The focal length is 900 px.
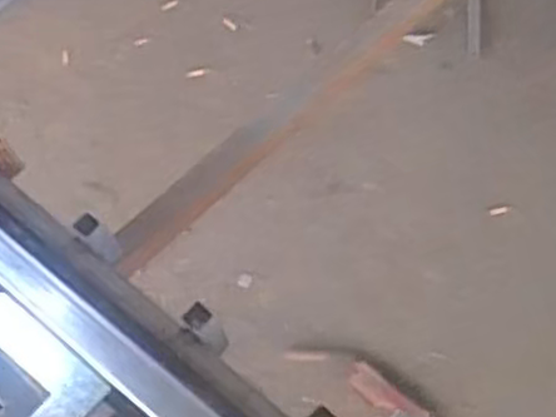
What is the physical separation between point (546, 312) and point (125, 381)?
950 mm

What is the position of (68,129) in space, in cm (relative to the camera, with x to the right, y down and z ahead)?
(-40.0, -15.0, 175.5)

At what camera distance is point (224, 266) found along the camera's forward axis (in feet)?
5.014

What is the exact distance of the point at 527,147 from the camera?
5.235 ft

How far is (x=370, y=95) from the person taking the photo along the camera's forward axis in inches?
64.48

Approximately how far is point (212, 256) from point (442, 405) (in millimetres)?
459

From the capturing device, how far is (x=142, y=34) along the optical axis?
1803 millimetres

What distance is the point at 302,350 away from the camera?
1.444 metres

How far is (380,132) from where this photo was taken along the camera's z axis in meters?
1.614

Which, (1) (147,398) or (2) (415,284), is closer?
(1) (147,398)

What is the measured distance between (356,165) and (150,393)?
998 mm

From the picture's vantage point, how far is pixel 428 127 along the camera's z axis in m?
1.631

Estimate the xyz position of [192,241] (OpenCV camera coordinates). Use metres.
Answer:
(-0.146, 0.057, 1.552)

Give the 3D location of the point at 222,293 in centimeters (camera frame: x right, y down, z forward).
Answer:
(-9.2, 14.4, 151.4)

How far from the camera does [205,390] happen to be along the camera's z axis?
25.31 inches

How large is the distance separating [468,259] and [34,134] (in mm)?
852

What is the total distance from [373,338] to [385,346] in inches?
0.88

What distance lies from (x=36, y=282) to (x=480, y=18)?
4.051 feet

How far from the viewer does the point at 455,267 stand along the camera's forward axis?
58.61 inches
